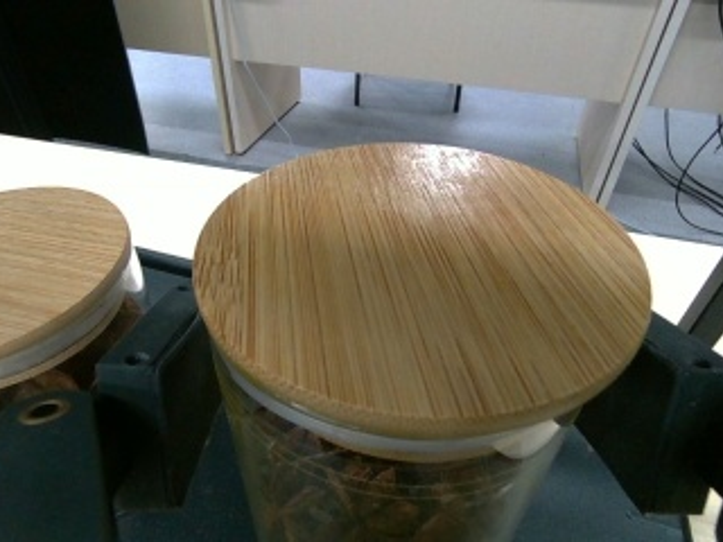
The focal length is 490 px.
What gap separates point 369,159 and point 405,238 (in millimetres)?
22

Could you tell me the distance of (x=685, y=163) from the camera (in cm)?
170.7

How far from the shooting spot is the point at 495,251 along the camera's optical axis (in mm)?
62

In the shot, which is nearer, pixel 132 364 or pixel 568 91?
pixel 132 364

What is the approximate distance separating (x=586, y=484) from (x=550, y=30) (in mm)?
1341

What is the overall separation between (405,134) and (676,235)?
0.965 metres

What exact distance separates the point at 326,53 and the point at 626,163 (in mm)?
1081

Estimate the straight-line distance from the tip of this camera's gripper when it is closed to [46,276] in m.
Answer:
0.079

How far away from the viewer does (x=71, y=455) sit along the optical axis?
0.052 m

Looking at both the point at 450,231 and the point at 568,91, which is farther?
the point at 568,91

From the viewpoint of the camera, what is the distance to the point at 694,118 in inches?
77.63

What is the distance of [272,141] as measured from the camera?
1.815m

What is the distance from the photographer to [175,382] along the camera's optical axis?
2.68 inches

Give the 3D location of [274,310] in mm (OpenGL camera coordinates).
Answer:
(-10, -4, -53)

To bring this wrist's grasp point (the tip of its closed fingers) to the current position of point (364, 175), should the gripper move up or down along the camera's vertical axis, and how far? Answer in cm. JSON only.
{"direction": "up", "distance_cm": 2.1}

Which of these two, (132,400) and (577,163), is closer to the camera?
(132,400)

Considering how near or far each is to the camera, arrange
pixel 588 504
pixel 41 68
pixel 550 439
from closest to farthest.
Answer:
pixel 550 439, pixel 588 504, pixel 41 68

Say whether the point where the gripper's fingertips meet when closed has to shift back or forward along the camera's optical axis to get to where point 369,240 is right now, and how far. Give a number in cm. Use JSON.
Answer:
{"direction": "back", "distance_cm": 5.0}

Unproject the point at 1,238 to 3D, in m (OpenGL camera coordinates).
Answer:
(-0.094, 0.009, -0.123)

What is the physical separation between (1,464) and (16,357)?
65mm

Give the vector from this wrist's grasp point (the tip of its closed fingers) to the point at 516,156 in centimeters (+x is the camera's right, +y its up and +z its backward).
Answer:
(55.0, 41.6, -167.0)

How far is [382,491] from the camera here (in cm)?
5.9

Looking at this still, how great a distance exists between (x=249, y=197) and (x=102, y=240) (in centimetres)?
7.4

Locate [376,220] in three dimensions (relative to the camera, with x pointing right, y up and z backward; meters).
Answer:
(0.002, 0.007, -0.066)

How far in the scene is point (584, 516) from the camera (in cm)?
16.1

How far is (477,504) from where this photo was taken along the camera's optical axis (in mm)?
63

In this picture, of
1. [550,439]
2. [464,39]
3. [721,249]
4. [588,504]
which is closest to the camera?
[550,439]
